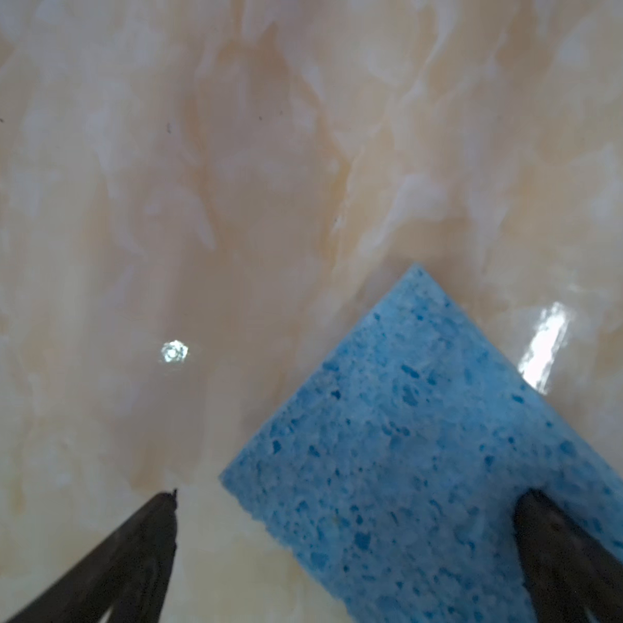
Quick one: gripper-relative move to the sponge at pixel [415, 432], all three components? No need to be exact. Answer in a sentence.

My fingers reach the sponge at pixel [415, 432] once I move 1 inch right, 1 inch up and 0 inches forward.

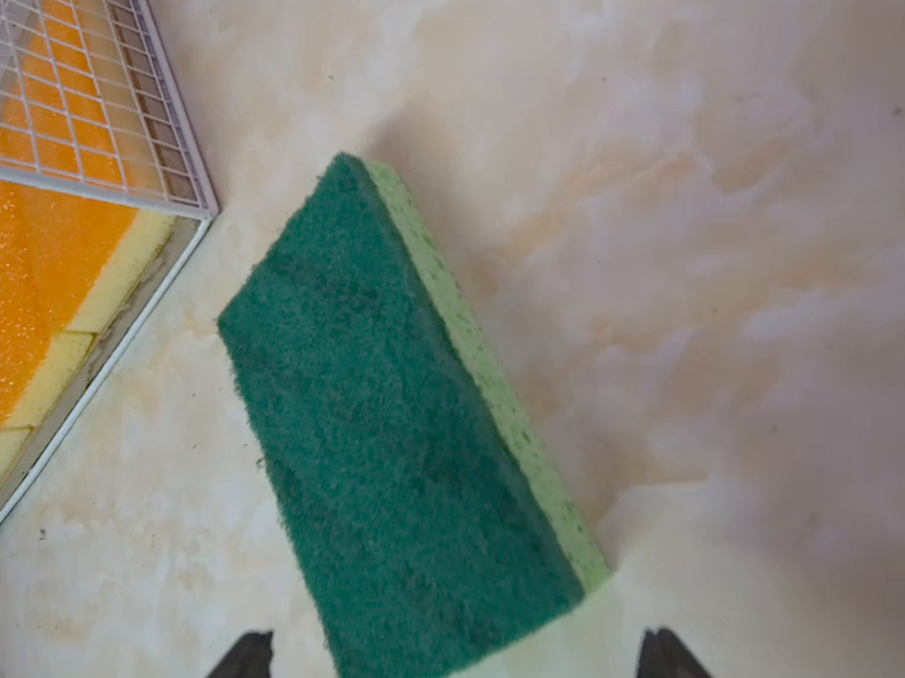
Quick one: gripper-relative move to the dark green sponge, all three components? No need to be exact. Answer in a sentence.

My fingers reach the dark green sponge once I move 0 inches left, 0 inches up and 2 inches forward.

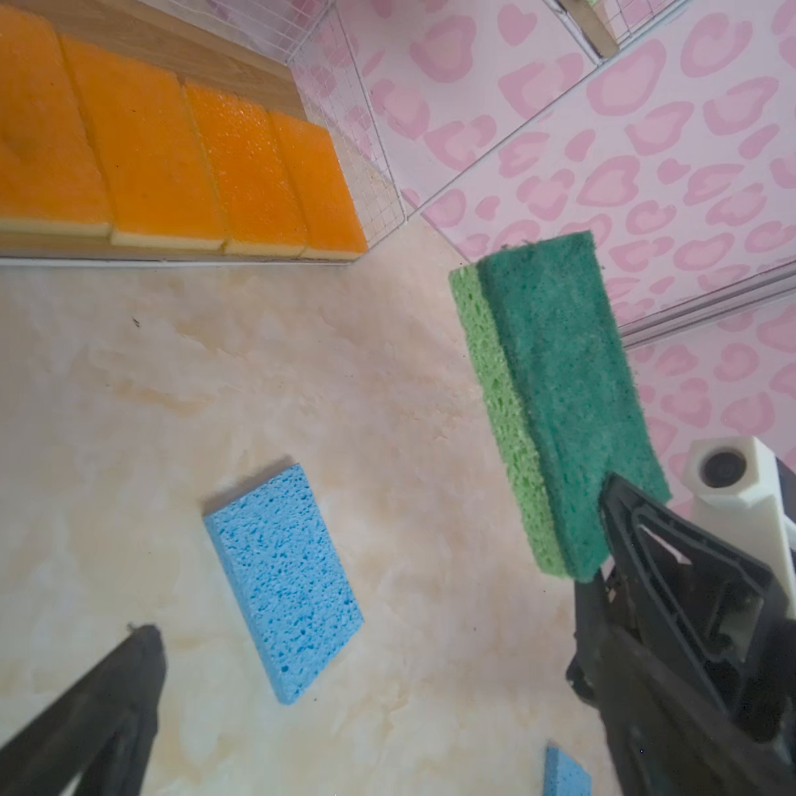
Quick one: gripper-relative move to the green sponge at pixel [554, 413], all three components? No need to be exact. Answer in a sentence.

My fingers reach the green sponge at pixel [554, 413] once I move 3 inches right, 0 inches up and 3 inches forward.

